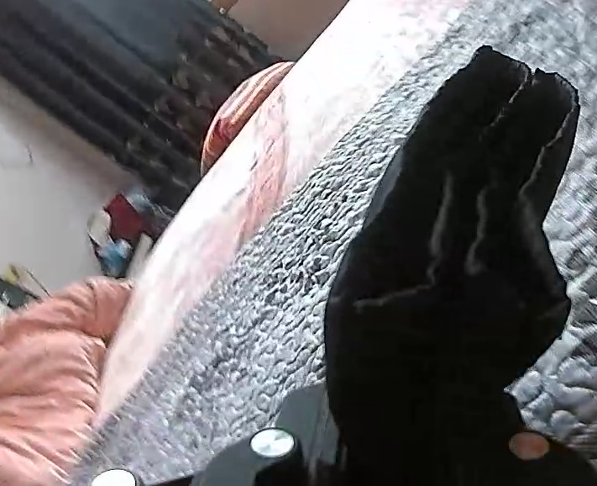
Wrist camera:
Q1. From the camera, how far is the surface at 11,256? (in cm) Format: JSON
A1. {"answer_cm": 236.2}

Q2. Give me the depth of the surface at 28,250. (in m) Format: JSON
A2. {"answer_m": 2.486}

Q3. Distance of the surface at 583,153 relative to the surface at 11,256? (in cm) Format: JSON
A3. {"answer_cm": 264.7}

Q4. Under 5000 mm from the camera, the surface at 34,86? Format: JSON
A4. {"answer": true}

